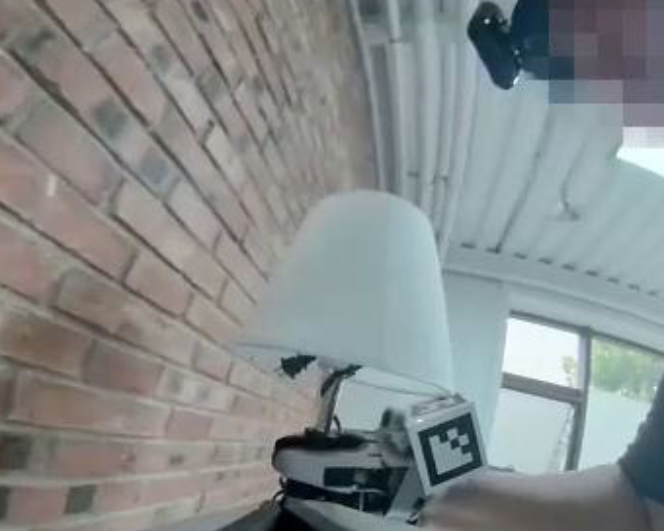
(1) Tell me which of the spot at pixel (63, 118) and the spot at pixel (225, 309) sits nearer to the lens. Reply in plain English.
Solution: The spot at pixel (63, 118) is closer.
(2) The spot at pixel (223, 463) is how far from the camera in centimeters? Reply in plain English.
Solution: 50.7 cm or so.
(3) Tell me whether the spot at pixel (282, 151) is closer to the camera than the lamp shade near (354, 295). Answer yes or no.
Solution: No.
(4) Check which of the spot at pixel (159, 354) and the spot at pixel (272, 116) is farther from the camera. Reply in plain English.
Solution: It would be the spot at pixel (272, 116).
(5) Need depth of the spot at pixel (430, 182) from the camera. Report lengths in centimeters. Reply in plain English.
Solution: 180.2 cm.
